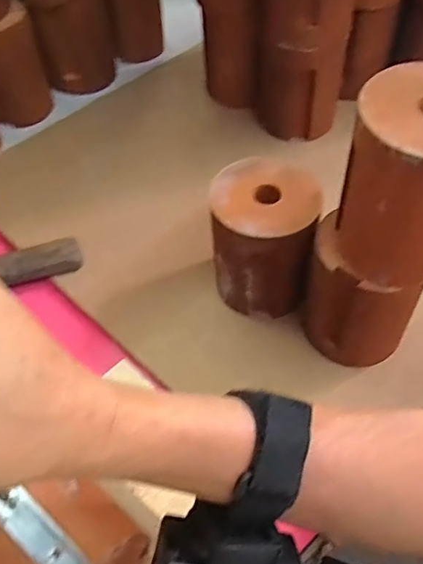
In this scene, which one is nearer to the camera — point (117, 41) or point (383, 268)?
point (383, 268)

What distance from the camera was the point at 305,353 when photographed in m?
0.421

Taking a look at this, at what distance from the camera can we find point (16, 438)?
17.9 centimetres

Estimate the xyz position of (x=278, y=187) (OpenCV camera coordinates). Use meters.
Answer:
(0.049, -0.067, 0.393)

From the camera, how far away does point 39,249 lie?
1.578 ft

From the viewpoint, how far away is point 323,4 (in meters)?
0.461

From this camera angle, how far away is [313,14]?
465 millimetres

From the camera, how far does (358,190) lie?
12.08 inches

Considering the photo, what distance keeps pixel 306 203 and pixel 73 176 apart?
0.959 feet

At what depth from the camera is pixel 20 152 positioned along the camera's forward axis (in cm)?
57.9

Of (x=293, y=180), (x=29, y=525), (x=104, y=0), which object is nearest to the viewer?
(x=29, y=525)

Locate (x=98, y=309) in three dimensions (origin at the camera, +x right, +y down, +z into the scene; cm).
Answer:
(-9.3, 2.4, 45.6)

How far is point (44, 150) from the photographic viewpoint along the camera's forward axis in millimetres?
582

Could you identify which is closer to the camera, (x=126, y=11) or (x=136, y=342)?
(x=136, y=342)

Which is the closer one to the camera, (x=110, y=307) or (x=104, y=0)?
(x=110, y=307)

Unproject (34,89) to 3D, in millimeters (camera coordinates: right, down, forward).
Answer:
(-181, -197, 596)

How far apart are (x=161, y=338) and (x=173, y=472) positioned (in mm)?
222

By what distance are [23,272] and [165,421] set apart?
29.9 centimetres

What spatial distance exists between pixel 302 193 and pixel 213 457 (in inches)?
8.80

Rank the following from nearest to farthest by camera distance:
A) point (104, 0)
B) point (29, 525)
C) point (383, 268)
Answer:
point (29, 525), point (383, 268), point (104, 0)

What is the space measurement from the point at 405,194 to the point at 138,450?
0.184 m

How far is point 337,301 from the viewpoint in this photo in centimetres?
36.6

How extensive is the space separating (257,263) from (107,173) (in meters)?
0.255
